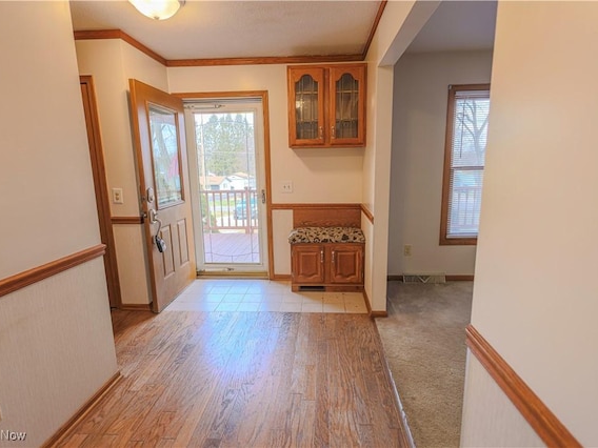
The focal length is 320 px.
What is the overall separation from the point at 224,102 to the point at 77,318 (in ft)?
8.43

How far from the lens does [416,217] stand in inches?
133

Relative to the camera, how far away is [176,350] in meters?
2.30

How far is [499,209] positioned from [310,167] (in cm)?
268

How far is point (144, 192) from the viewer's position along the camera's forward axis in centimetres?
268

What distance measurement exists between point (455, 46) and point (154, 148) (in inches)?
116

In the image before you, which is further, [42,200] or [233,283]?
[233,283]

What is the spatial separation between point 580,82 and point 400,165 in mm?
2806

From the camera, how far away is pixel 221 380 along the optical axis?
197 centimetres

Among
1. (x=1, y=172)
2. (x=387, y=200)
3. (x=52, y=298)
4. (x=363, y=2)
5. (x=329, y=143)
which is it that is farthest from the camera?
(x=329, y=143)

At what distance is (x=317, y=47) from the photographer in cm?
298

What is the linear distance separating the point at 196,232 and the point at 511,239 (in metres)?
3.45

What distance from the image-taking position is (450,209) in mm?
3365

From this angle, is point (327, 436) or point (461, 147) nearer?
point (327, 436)

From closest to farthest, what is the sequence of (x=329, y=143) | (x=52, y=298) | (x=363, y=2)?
(x=52, y=298) < (x=363, y=2) < (x=329, y=143)

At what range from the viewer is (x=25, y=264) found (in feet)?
4.55

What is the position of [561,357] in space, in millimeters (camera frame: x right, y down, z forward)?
(526, 266, 623)

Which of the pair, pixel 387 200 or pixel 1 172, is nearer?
pixel 1 172

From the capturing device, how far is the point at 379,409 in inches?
66.5

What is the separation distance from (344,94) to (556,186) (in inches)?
105

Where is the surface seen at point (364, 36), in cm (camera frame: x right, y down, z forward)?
(57, -161, 270)

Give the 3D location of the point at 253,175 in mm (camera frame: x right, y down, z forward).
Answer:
(-522, -562, 3633)

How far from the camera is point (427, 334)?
7.92 ft
